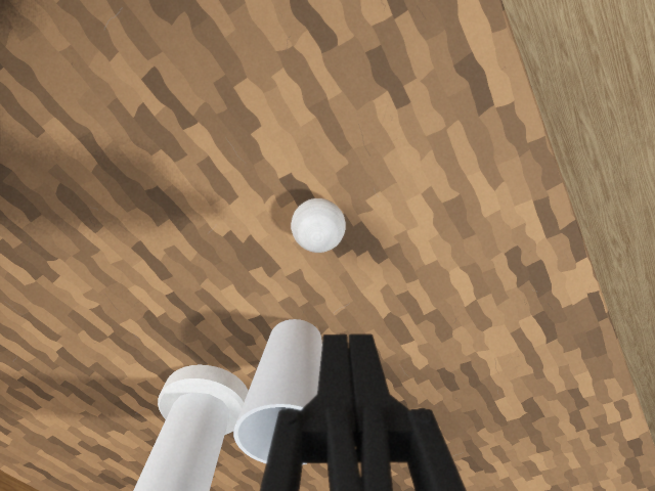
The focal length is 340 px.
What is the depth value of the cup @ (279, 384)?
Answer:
24.4 centimeters, roughly.
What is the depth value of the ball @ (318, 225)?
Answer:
23.2 centimeters, roughly.
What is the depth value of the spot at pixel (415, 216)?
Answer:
27.0 centimeters, roughly.
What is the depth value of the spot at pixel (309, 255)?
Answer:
28.7 centimeters, roughly.
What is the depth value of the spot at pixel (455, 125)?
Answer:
23.8 centimeters, roughly.
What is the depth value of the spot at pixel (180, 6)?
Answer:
20.7 centimeters, roughly.
